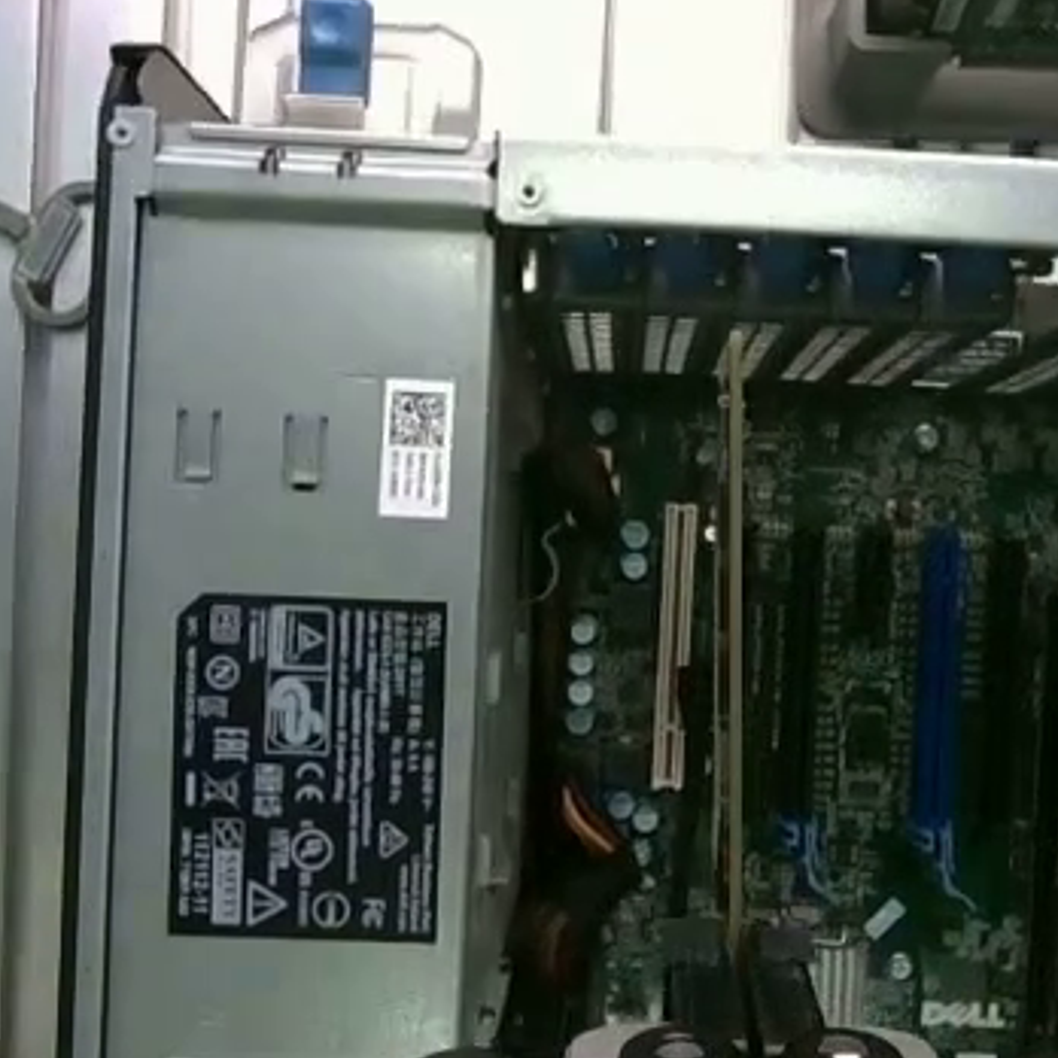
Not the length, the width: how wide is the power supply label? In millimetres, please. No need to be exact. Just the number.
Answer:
50
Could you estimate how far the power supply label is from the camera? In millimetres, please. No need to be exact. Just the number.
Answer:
223
